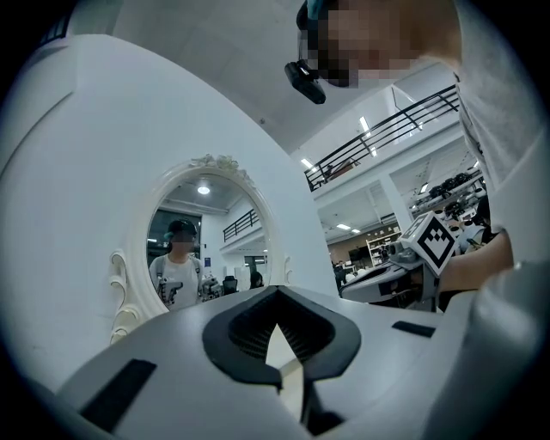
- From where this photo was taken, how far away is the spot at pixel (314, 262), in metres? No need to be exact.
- 0.73m
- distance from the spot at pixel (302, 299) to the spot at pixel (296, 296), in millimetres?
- 6mm
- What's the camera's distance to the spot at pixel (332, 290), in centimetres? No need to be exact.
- 79cm
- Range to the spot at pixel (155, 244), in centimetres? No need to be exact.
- 29cm
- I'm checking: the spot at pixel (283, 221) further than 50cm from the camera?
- yes
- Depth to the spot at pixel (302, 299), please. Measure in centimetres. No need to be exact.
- 8cm
